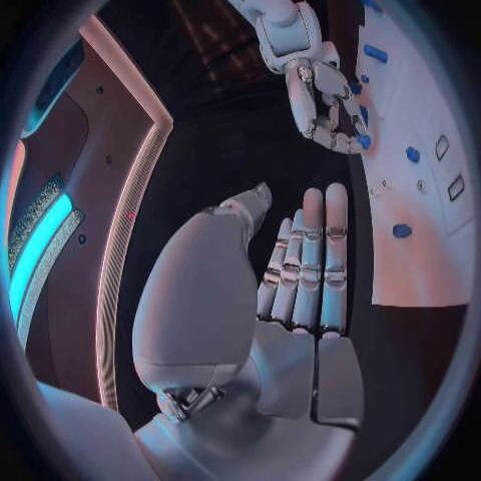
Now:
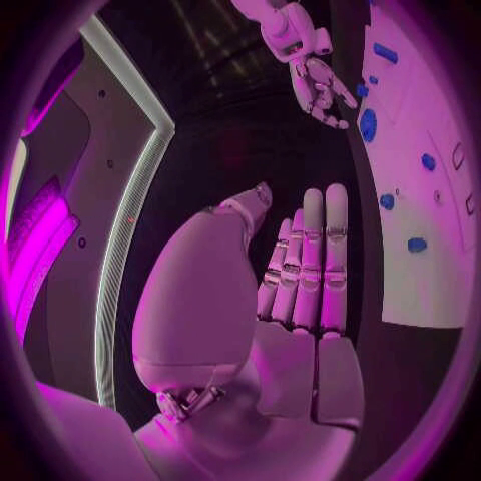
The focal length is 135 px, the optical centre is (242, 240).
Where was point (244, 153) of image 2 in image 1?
[242, 149]
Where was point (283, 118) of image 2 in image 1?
[281, 115]
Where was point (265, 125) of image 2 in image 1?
[263, 121]
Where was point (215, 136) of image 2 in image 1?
[214, 132]
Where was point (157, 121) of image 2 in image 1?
[156, 116]
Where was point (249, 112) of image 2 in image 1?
[247, 108]
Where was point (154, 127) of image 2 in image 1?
[153, 122]
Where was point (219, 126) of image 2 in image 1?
[218, 122]
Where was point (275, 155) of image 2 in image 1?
[272, 151]
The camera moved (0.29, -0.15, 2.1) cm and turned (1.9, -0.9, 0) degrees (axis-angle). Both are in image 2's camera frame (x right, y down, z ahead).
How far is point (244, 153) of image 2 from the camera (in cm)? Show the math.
Match in image 1: (242, 149)
Lens distortion: too large to triangulate
Depth: about 80.3 cm
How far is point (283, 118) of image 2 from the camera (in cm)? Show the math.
Match in image 1: (281, 115)
Lens distortion: too large to triangulate
Depth: about 79.2 cm
